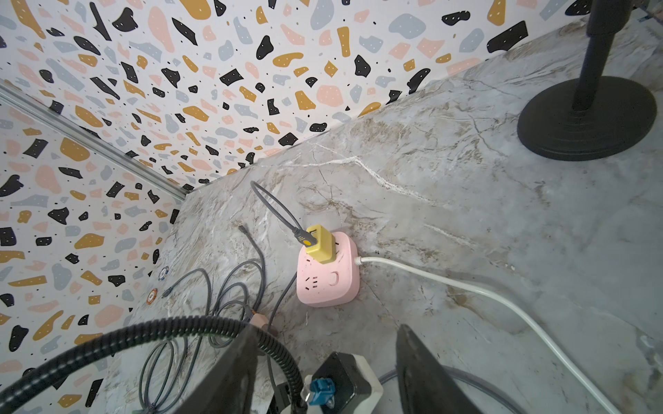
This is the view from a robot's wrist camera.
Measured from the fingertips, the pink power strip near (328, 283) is 24.4 cm away.
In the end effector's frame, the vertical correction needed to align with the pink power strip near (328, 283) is 15.5 cm down.
